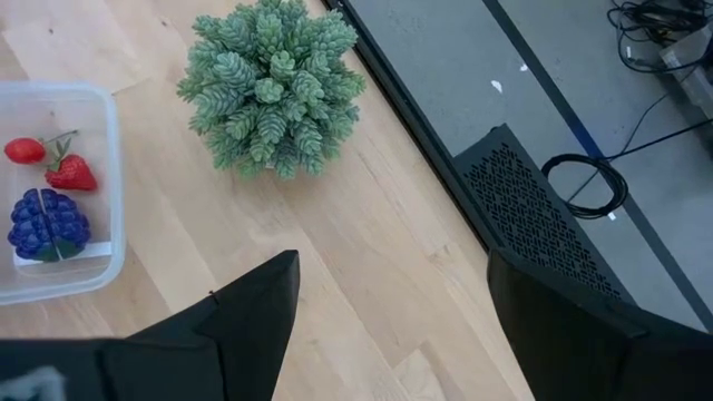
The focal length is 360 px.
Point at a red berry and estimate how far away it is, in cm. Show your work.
Pixel: (72, 177)
Endpoints: (71, 155), (71, 188)
Apparent span = 188 - 155 = 33 px
Physical span ≈ 2.9 cm
Depth = focal length · physical span / apparent span = 360 · 2.9 / 33 = 31.6 cm
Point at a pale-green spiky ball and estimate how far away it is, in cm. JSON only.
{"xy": [271, 87], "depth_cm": 24.7}
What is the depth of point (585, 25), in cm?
167.7
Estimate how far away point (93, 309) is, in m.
0.31
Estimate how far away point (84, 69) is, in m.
0.35
